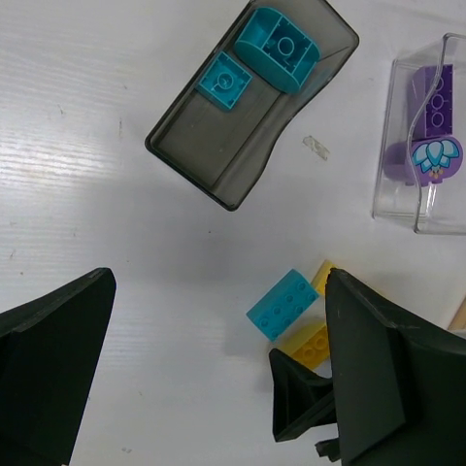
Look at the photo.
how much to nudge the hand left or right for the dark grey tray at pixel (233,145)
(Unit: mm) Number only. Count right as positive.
13
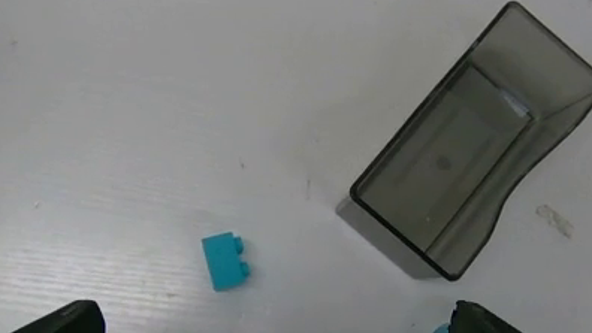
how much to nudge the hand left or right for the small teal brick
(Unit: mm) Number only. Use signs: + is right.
-28
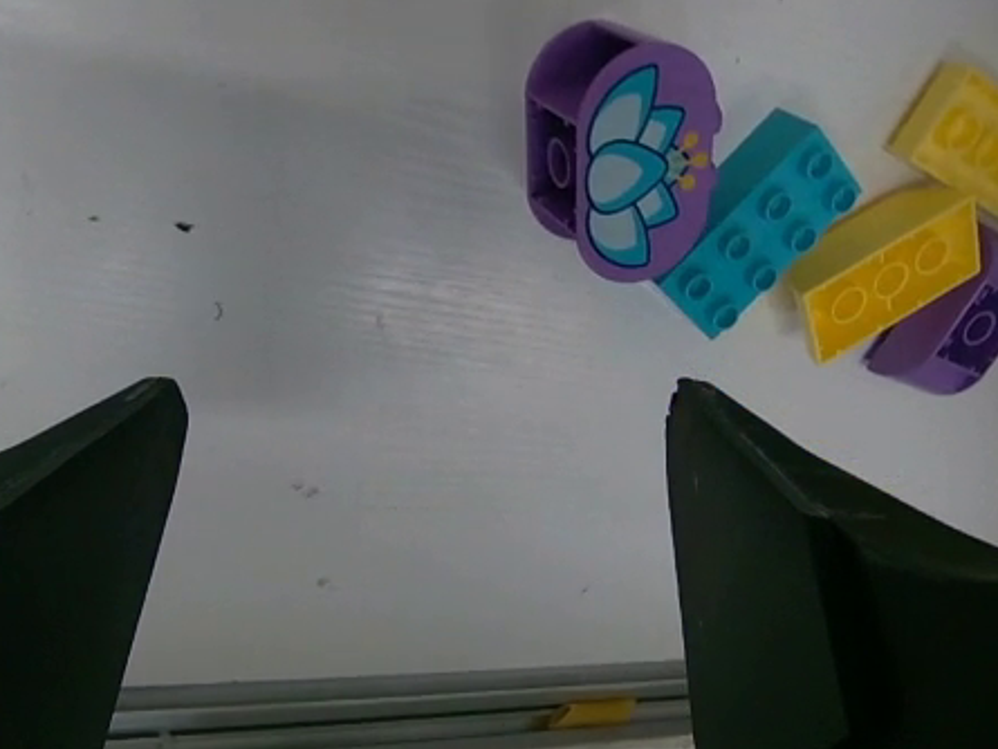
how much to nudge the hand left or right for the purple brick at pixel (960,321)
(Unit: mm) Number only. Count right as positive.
184
